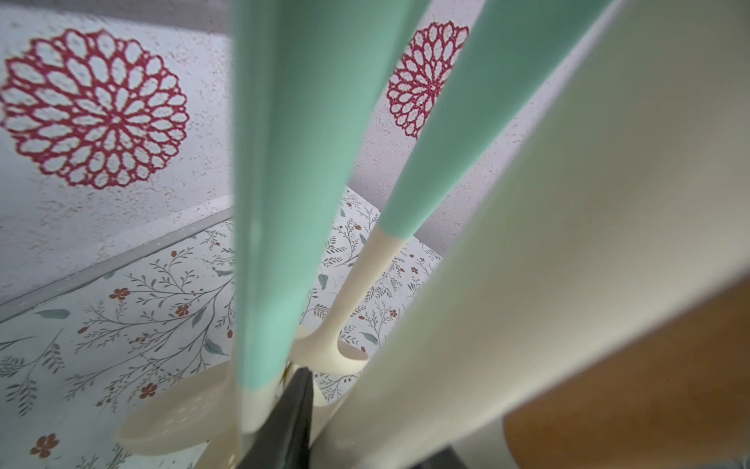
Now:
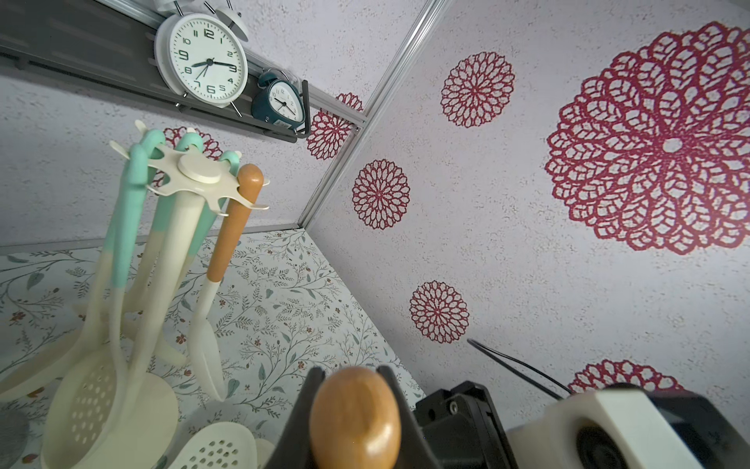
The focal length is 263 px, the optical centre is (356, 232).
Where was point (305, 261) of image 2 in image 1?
[350, 217]
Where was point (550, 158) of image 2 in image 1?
out of view
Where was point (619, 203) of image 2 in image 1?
out of view
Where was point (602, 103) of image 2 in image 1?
out of view
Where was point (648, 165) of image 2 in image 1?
out of view
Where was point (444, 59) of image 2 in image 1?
out of view
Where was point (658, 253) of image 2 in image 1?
out of view
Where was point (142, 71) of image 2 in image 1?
out of view
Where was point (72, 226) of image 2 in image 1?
out of view
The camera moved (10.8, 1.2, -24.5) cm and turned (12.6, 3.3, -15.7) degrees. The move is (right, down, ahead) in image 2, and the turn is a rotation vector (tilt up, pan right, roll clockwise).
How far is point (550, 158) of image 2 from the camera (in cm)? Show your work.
Match in image 1: out of view, so can't triangulate
Depth ≈ 57.9 cm
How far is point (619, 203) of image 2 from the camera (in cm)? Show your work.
Match in image 1: out of view, so can't triangulate
Depth ≈ 52.6 cm
